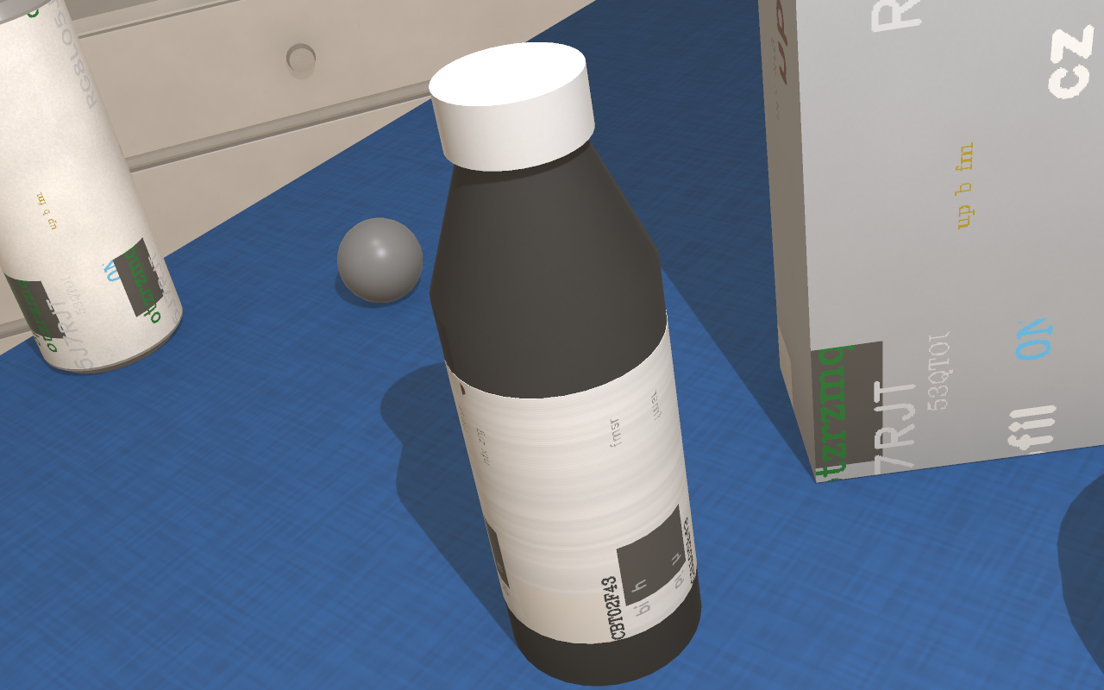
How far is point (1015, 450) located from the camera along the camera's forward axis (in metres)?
0.330

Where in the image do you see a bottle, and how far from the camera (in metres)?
[561, 371], 0.237 metres

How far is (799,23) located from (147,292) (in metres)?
0.270

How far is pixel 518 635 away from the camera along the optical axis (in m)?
0.297

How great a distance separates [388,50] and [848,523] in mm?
969

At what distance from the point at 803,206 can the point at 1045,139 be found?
0.056m

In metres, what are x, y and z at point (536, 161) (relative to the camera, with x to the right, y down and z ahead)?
(-0.003, -0.034, 0.223)

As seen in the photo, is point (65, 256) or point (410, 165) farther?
point (410, 165)

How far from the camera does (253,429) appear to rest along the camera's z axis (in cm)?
39.9

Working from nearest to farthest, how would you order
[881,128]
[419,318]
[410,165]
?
[881,128]
[419,318]
[410,165]

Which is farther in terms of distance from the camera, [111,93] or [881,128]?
[111,93]

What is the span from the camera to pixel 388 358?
1.382 ft

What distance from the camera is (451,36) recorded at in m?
1.208

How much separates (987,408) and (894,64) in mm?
104

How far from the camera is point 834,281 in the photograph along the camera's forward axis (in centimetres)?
29.8

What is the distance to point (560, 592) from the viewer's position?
10.74 inches

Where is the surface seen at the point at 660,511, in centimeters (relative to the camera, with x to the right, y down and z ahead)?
(2.4, 3.7, 26.7)

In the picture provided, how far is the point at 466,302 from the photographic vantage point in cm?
23.7
